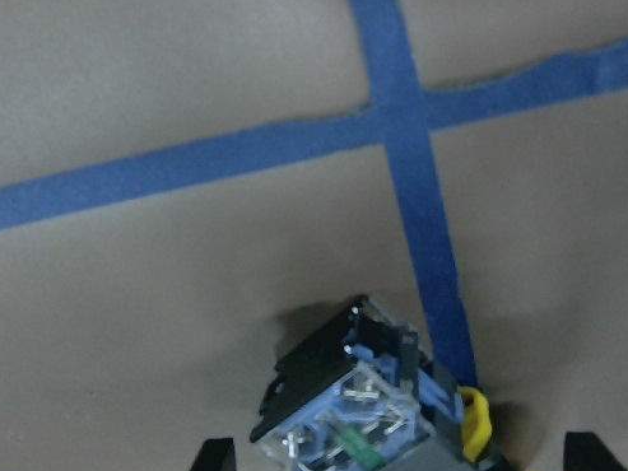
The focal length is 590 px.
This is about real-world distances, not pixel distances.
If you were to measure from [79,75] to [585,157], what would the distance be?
10.9 centimetres

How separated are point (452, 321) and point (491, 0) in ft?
0.245

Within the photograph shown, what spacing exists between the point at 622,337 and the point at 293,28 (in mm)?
107

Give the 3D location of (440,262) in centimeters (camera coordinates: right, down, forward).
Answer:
(3.0, 0.7, 13.9)

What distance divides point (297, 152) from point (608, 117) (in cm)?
6.6

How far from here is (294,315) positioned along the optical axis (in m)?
0.150

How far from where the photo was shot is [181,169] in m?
0.136

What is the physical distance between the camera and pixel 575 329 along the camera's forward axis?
14.3 cm

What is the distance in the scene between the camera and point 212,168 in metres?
0.135

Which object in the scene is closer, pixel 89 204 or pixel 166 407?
pixel 89 204

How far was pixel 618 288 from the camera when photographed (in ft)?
0.447

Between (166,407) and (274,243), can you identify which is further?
(166,407)

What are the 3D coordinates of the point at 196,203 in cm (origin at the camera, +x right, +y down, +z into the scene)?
(-2.7, -0.8, 13.9)

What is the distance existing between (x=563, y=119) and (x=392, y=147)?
3.6 centimetres

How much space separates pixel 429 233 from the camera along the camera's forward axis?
5.35 inches

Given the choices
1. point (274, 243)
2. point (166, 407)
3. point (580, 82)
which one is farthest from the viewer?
point (166, 407)

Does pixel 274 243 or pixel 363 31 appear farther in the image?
pixel 274 243

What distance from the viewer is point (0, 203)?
14.4 centimetres

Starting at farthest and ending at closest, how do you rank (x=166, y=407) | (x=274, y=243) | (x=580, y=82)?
(x=166, y=407) > (x=274, y=243) > (x=580, y=82)

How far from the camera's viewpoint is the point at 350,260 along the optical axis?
0.141 metres

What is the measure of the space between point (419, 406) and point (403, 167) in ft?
0.171

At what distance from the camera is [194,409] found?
0.167m

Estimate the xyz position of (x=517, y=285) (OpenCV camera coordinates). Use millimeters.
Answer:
(49, 12, 139)
